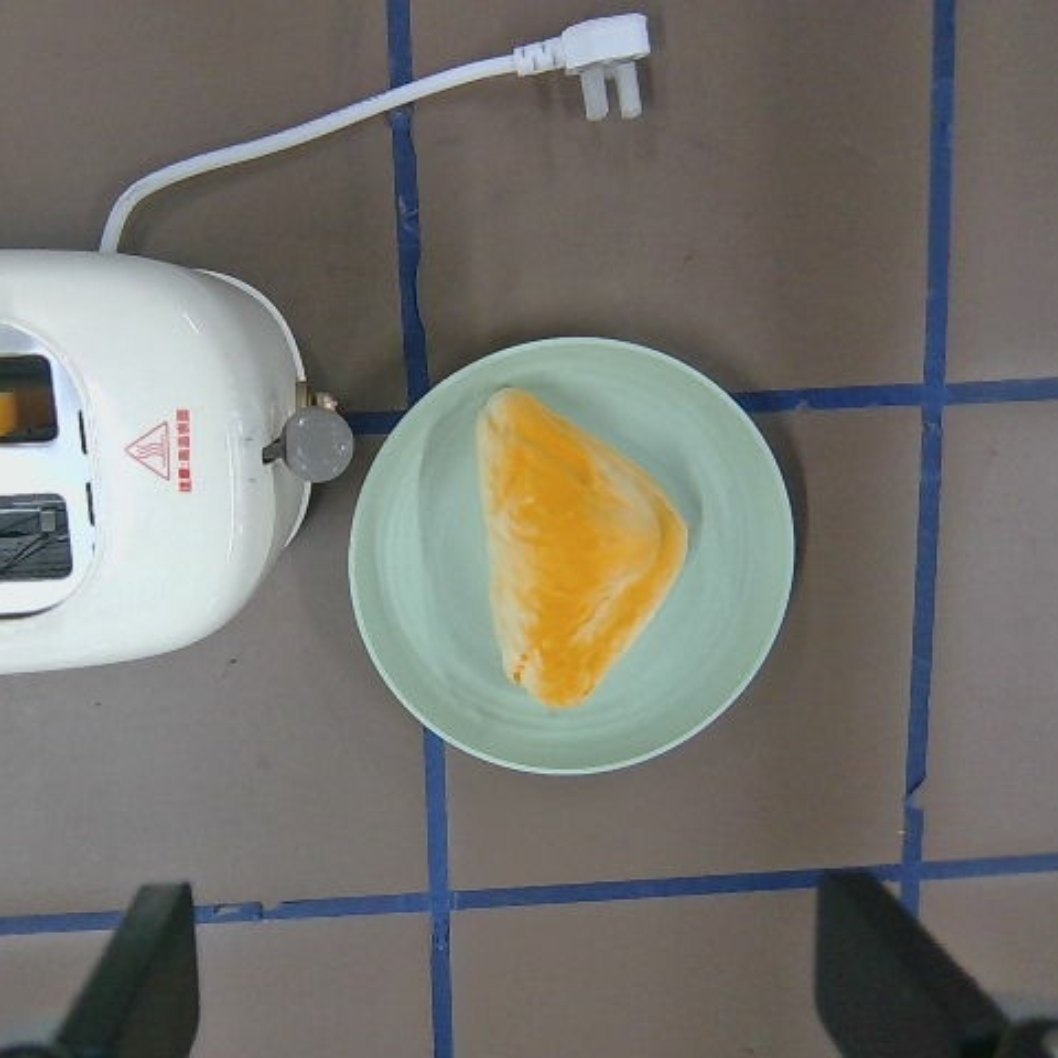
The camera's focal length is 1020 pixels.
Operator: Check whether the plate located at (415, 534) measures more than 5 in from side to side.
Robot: Yes.
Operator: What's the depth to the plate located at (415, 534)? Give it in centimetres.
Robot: That's 47.0 cm.
